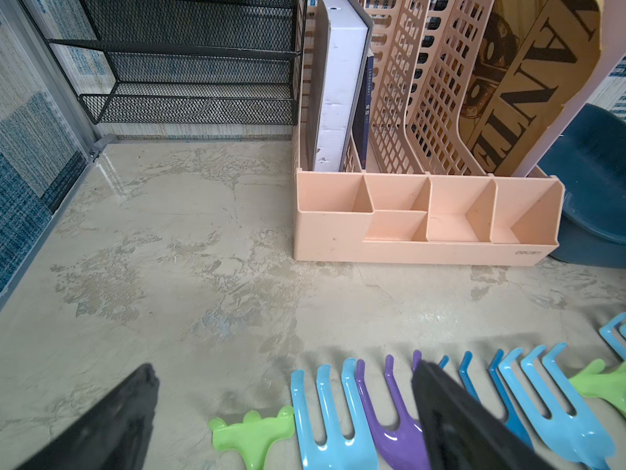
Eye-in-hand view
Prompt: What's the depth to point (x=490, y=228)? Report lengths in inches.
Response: 13.5 in, roughly.

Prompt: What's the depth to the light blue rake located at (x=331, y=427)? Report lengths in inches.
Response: 9.6 in, roughly.

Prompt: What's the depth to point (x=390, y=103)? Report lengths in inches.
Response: 17.8 in, roughly.

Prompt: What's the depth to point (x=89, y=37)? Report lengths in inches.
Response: 15.6 in, roughly.

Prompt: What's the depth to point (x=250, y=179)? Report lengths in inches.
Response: 17.7 in, roughly.

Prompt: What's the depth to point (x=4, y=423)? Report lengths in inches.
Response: 8.6 in, roughly.

